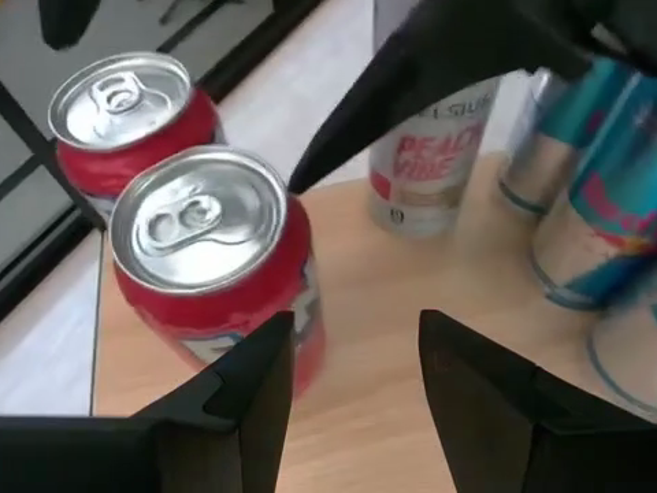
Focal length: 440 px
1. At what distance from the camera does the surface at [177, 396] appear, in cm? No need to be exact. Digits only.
6
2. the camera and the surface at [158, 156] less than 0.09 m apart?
No
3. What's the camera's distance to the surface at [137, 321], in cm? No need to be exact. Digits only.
24
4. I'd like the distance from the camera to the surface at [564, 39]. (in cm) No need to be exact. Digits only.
9
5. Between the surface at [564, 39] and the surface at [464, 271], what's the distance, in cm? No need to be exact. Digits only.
17
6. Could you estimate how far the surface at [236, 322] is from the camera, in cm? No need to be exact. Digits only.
13
